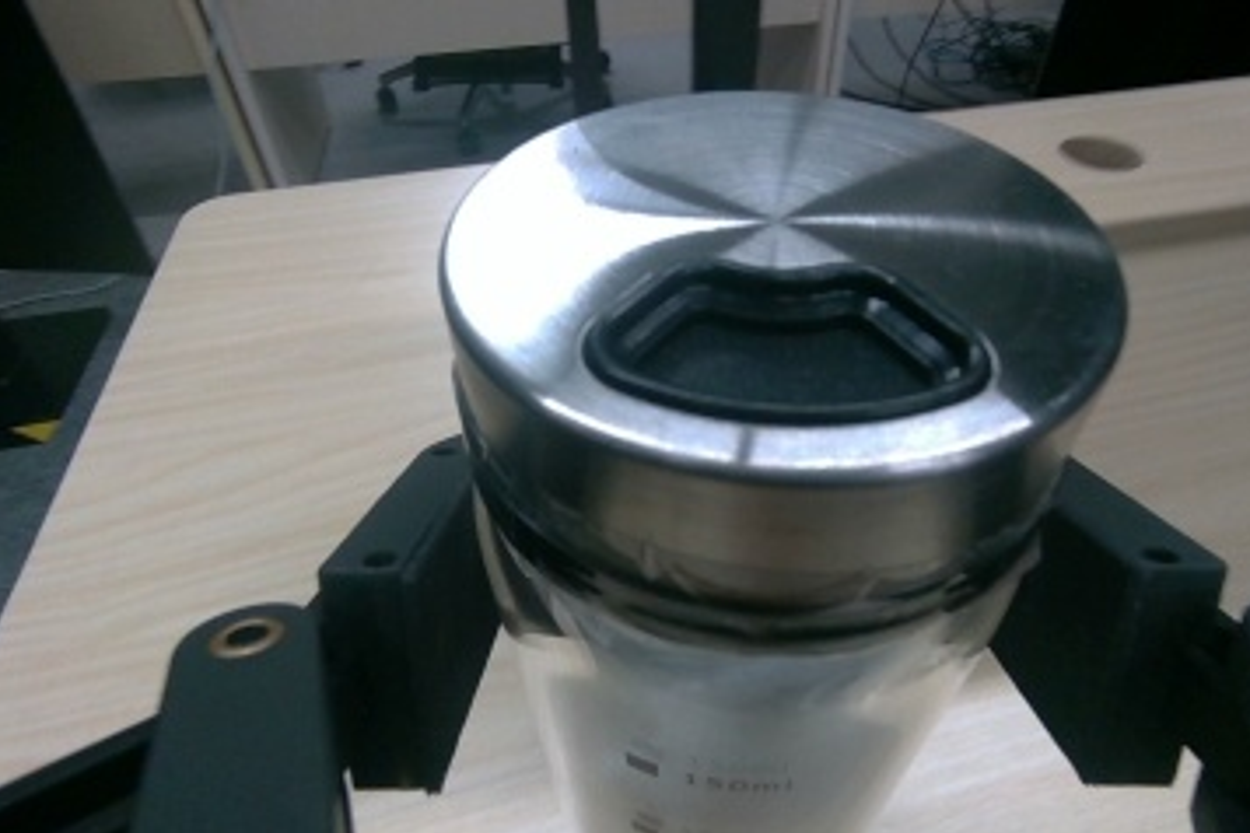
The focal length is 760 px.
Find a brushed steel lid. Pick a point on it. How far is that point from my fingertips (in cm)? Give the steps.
Where the fingertips would meet: at (736, 471), depth ~ 11.4 cm
Brushed steel lid: at (789, 302), depth ~ 6.5 cm
Forward = object depth - fingertip depth = 6.5 - 11.4 = -4.9 cm
Right of the fingertips ~ 0.1 cm
Down from the fingertips ~ -1.8 cm
Distance = sqrt(forward**2 + right**2 + down**2) = sqrt((-4.9)**2 + 0.1**2 + (-1.8)**2) = 5.2 cm
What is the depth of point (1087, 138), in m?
0.471
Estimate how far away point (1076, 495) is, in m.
0.082
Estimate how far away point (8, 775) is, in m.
0.195
